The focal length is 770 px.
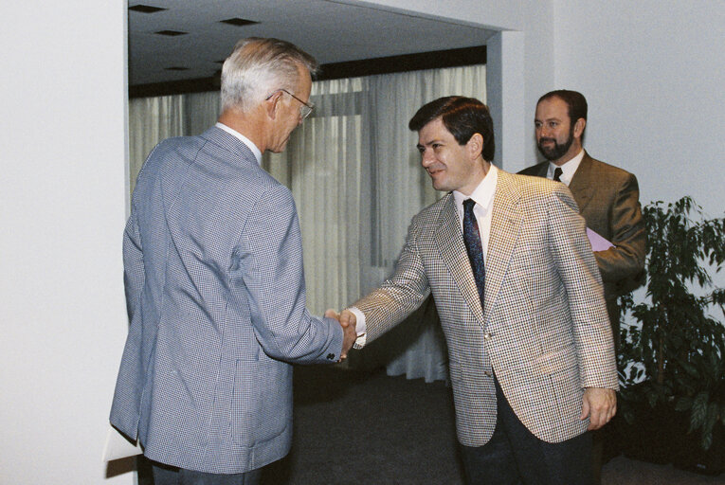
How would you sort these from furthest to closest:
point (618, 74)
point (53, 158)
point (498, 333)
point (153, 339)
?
point (618, 74) > point (53, 158) > point (498, 333) > point (153, 339)

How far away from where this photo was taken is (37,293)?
3.32 m

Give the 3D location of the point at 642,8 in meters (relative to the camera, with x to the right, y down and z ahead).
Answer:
(1.95, -1.64, 5.36)

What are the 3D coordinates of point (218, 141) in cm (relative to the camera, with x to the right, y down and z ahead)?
(-40, -28, 212)

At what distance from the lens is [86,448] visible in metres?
3.45

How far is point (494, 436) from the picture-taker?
259 centimetres

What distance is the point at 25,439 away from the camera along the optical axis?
11.1ft

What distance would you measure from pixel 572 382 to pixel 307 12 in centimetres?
332

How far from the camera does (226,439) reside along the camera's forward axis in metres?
2.02

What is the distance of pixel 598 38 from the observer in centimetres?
562

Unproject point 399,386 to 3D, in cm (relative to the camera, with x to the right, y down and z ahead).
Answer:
(33, 130, 694)

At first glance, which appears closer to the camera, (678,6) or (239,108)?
(239,108)

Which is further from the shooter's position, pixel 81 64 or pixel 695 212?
pixel 695 212

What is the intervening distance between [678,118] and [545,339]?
329 centimetres

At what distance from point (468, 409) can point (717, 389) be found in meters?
2.58

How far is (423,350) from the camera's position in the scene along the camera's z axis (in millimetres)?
7109

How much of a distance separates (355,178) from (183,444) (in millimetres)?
5754

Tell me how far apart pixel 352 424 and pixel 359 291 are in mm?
2077

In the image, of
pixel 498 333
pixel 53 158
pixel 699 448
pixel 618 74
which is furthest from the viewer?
pixel 618 74

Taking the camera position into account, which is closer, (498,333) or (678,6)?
(498,333)

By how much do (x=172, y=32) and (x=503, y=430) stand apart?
4.38m

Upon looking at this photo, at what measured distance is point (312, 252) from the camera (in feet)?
26.4

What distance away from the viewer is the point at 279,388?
212 centimetres
